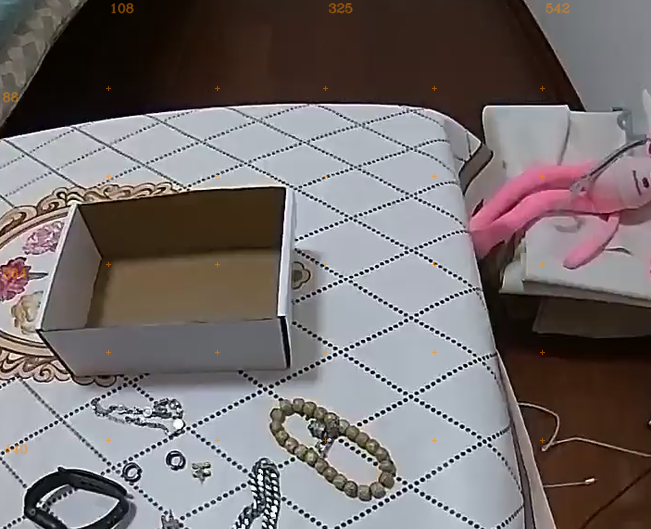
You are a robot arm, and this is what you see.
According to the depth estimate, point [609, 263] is 80.1 cm from the camera.
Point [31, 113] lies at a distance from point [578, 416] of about 148.4 cm.
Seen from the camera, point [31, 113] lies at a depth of 137.2 cm.
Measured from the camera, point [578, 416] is 84.1 cm away.
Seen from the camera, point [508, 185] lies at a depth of 85.5 cm.
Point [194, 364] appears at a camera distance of 40.7 cm.
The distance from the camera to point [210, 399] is 40.4 cm.
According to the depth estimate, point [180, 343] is 38.3 cm from the camera.
